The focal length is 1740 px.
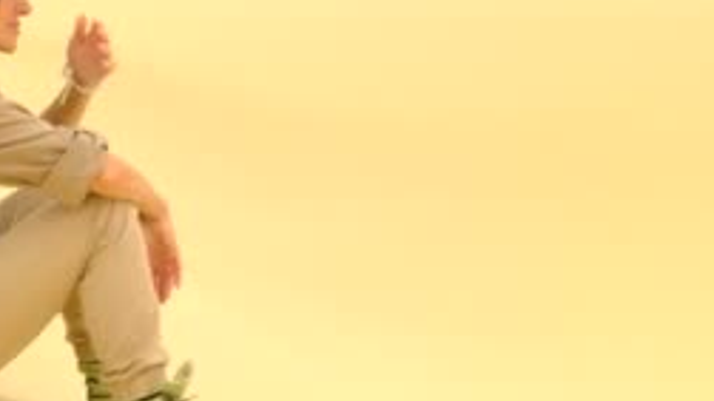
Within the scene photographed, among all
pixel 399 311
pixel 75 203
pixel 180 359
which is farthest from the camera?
pixel 399 311

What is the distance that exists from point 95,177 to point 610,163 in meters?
7.75

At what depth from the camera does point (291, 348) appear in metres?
7.59

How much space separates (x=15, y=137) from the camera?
139 inches

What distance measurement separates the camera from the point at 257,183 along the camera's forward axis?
10.4 meters

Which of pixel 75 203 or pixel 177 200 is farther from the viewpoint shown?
pixel 177 200

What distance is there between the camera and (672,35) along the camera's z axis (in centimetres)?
1370

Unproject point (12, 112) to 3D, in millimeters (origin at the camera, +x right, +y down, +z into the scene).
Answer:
(-710, -182, 3570)

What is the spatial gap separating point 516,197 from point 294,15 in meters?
4.41

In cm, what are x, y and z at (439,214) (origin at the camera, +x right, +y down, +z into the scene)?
(48, 8, 1023)

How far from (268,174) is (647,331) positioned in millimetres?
2740

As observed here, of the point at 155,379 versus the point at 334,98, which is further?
the point at 334,98

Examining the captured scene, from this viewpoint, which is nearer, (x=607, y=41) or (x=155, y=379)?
(x=155, y=379)

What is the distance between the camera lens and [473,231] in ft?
32.9

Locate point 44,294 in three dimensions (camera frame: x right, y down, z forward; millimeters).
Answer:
(-671, 201, 3717)

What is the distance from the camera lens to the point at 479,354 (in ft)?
27.8

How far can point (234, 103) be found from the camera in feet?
39.0

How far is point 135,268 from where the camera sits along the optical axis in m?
3.76

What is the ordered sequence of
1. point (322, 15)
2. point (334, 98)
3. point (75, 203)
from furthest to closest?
1. point (322, 15)
2. point (334, 98)
3. point (75, 203)

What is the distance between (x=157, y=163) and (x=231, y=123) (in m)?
1.17

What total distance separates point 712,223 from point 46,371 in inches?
223

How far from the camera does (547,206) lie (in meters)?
10.4

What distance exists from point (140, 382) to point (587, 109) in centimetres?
850
